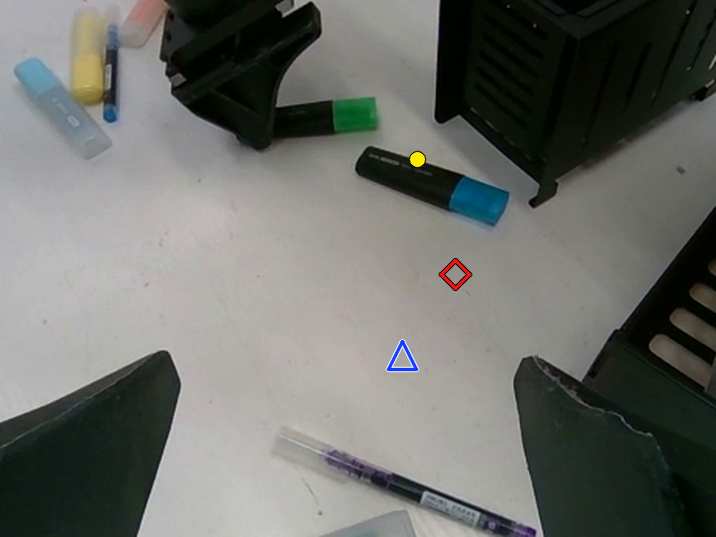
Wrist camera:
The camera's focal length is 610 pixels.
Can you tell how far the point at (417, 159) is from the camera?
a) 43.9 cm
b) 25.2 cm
a
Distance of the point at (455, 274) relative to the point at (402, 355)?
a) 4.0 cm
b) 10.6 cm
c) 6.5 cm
c
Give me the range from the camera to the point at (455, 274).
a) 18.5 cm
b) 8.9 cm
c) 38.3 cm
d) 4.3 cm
c
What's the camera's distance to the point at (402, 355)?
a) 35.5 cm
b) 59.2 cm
a
